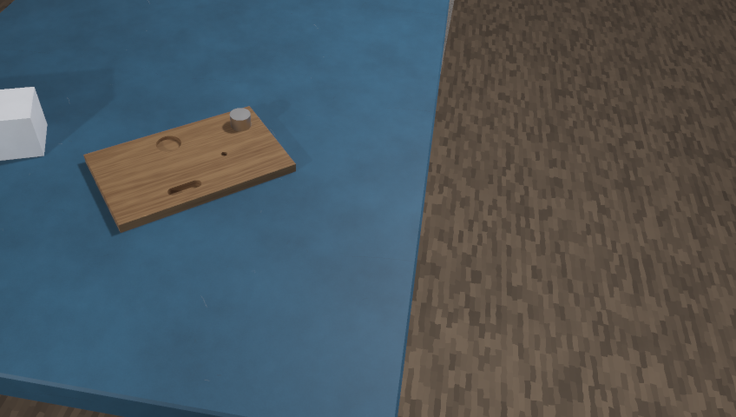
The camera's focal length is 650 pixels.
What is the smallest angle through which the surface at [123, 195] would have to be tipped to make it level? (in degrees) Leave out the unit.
0

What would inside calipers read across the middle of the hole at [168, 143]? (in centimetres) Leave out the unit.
2

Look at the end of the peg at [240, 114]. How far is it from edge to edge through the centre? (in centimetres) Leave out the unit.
2

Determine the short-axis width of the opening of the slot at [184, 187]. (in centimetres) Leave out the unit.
1

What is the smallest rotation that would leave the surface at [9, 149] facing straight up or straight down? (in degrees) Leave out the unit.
90

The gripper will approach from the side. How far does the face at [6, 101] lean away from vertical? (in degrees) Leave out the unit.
90

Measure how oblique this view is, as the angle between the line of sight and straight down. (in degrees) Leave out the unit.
45

